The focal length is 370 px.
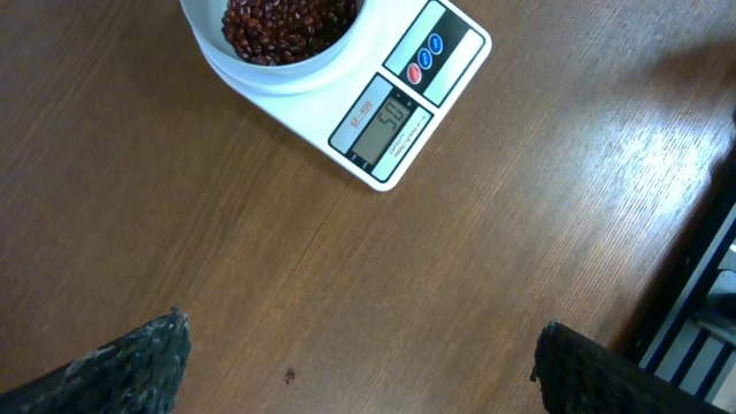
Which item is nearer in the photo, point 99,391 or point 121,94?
point 99,391

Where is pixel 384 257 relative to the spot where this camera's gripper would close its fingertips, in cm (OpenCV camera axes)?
(1.4, 0.6, 20.9)

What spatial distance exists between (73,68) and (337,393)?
35.4 cm

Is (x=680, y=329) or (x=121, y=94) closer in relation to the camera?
(x=680, y=329)

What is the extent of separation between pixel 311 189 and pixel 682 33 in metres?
0.335

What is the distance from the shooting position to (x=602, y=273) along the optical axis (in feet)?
0.988

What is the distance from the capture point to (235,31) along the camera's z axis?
26.5 centimetres

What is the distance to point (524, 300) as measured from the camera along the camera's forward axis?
0.301 m

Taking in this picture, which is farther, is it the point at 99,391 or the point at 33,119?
the point at 33,119

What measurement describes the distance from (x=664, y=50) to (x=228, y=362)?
0.443 m

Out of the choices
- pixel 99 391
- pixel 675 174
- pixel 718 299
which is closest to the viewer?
pixel 99 391

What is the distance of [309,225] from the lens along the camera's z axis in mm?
307

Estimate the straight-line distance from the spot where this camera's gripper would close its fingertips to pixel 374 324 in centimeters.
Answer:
21.6

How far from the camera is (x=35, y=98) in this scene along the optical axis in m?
0.316

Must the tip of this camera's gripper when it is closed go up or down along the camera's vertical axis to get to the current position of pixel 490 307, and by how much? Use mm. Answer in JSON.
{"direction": "down", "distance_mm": 47}

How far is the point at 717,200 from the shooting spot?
301 mm

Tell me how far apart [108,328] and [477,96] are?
36.1 centimetres

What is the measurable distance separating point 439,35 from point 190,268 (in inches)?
10.84

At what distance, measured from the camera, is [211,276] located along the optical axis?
30.6cm

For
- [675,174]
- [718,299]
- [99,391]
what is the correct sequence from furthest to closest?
[675,174] > [718,299] > [99,391]

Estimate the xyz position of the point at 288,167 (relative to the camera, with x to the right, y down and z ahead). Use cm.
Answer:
(-6.7, -3.3, 30.9)

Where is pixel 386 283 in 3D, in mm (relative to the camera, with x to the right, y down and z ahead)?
(15, 61, 304)

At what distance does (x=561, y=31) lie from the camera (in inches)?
12.19

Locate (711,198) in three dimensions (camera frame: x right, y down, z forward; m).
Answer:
(0.280, -0.008, 0.302)

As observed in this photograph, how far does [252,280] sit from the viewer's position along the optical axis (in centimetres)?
30.5

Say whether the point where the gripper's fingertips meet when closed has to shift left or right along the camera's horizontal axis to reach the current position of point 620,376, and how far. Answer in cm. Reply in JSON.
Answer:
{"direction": "right", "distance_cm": 4.8}

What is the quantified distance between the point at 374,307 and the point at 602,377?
0.238m
